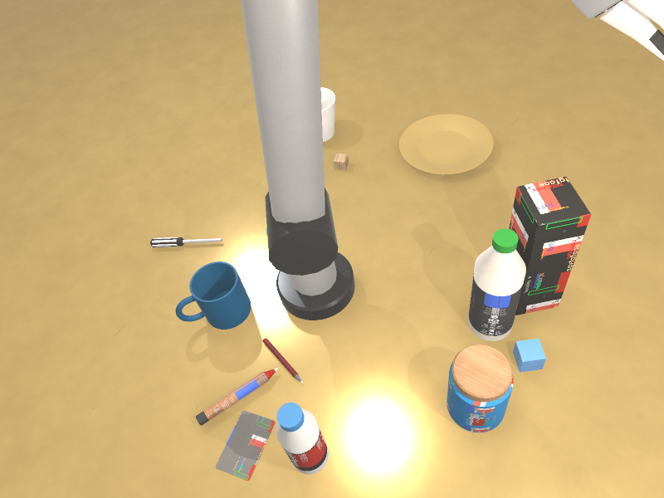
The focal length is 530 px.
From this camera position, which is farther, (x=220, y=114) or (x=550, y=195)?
(x=220, y=114)

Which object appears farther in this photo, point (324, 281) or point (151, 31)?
point (151, 31)

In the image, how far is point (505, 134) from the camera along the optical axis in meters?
1.067

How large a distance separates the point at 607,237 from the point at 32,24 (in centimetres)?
179.3

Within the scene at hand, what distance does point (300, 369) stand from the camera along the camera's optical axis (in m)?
0.798

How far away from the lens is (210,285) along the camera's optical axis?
2.880ft

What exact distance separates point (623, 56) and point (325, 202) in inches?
33.85

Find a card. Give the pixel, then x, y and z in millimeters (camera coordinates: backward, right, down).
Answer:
(245, 445), at (-736, -121, 274)

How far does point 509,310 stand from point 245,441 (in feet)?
1.345

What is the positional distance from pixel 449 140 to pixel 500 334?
45.8 cm

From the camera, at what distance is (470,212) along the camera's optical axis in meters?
0.948

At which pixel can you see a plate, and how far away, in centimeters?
(446, 144), 106.6 centimeters

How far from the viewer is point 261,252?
0.956 meters

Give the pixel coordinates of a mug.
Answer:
(213, 288)

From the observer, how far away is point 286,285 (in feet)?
2.813

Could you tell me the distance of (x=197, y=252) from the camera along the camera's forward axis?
0.977 m

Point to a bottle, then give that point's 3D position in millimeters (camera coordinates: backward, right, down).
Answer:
(496, 287), at (-680, 213, 50)

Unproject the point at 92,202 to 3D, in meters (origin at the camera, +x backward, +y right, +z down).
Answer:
(-1.108, -0.504, -0.099)

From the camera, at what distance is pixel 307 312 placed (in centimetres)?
82.9

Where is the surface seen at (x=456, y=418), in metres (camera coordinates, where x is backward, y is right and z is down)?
(-0.700, 0.165, 0.226)

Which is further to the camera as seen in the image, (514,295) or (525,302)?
(525,302)
